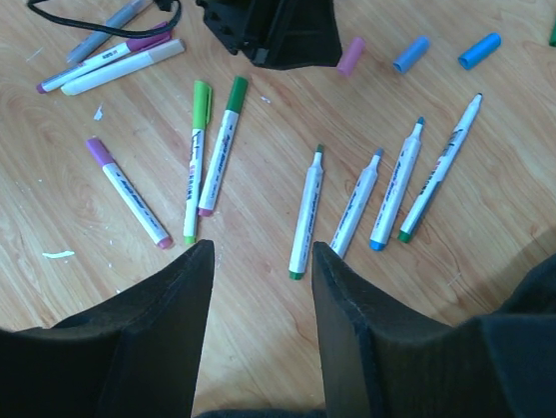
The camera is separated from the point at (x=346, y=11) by 32.2 cm.
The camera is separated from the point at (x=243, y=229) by 33.7 cm.
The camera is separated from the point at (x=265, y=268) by 33.3 cm.
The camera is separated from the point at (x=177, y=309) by 9.7 cm.
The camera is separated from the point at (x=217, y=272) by 34.1 cm.
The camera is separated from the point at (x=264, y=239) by 33.4 cm.
